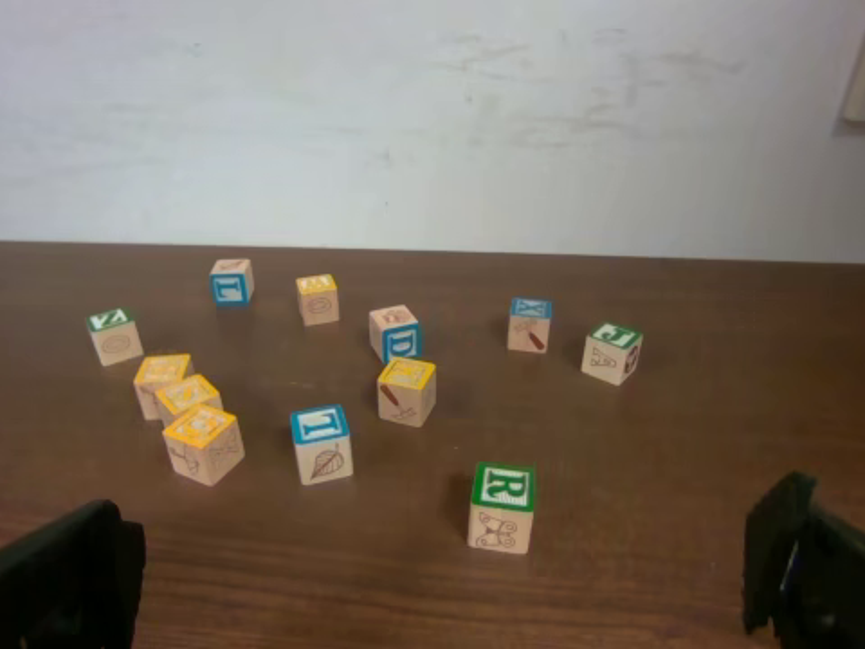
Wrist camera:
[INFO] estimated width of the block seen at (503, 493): 29 millimetres
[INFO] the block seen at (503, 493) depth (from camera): 287 millimetres
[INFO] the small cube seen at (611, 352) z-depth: 406 millimetres
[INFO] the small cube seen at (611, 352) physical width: 36 millimetres
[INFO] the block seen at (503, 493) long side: 41 millimetres
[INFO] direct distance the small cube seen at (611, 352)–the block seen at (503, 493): 165 millimetres
